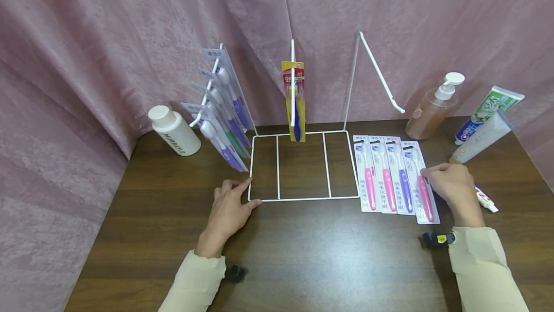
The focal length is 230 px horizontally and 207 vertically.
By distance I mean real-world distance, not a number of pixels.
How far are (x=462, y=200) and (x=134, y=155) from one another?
0.783m

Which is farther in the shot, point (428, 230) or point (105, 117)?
point (105, 117)

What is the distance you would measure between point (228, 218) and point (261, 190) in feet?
0.438

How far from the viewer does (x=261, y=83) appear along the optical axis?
0.526 metres

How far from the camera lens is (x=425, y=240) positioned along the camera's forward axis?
1.439 ft

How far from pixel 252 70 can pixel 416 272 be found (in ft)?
1.779

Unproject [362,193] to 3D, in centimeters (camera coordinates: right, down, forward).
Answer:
(19.4, 9.5, 52.1)

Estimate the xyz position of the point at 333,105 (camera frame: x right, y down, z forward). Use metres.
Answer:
(0.141, -0.141, 0.589)

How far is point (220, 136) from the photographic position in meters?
0.381

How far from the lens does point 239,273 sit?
1.454ft

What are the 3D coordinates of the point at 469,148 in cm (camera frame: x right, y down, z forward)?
(40.2, -1.7, 47.5)

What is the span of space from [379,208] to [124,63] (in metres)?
0.632

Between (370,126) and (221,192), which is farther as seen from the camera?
(370,126)

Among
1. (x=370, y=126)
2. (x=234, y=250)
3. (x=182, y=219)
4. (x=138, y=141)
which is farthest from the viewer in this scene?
(x=138, y=141)

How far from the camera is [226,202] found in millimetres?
470

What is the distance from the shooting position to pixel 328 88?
534 mm

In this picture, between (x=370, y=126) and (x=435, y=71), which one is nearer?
(x=435, y=71)

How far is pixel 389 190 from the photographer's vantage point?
0.515 metres

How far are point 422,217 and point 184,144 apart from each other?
1.917ft

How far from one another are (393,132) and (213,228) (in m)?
0.510

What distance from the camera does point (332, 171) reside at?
565mm

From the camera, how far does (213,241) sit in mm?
415

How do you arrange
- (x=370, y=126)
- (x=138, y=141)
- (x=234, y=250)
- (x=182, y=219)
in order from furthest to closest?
(x=138, y=141) → (x=370, y=126) → (x=182, y=219) → (x=234, y=250)
